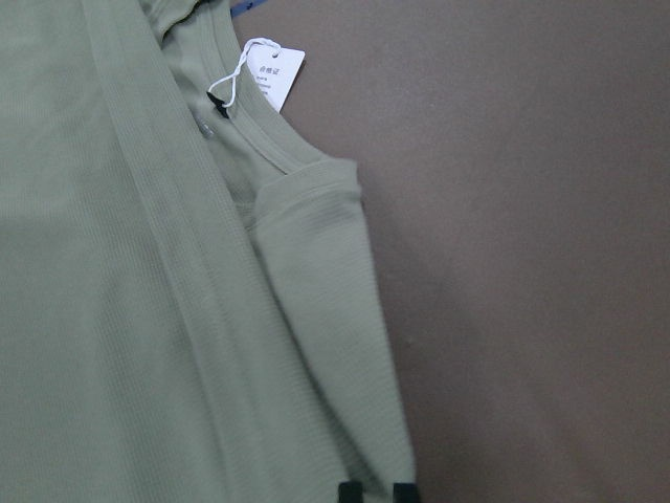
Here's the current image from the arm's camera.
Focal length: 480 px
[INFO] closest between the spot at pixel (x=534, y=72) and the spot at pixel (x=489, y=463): the spot at pixel (x=489, y=463)
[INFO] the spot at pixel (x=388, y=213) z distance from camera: 25.2 centimeters
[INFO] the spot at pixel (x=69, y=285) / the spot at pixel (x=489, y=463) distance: 23.8 centimeters
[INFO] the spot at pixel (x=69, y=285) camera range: 27.5 centimeters
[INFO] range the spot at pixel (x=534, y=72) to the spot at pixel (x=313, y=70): 12.7 centimeters
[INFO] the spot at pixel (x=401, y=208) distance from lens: 25.2 centimeters
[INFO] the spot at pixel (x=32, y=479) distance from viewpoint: 23.7 centimeters
